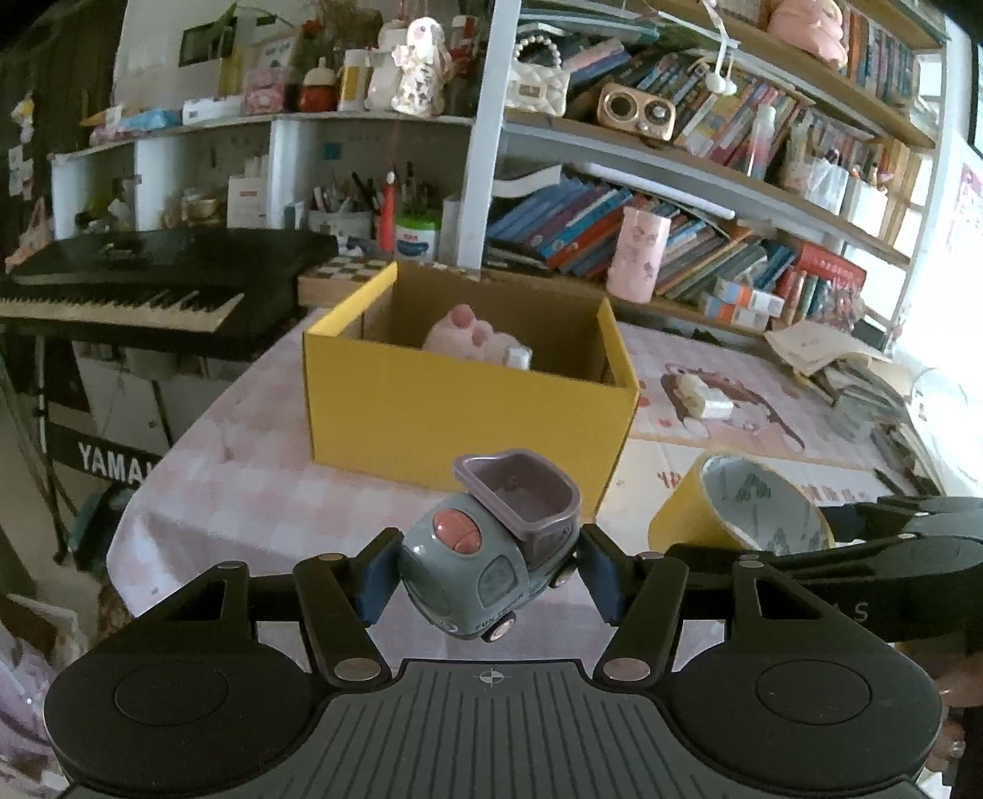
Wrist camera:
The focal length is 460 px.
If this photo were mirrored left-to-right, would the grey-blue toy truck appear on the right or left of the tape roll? right
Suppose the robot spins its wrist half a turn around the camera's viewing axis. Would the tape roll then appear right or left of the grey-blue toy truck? left
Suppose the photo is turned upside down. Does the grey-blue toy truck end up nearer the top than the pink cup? yes
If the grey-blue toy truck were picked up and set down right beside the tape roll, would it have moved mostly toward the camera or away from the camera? away from the camera
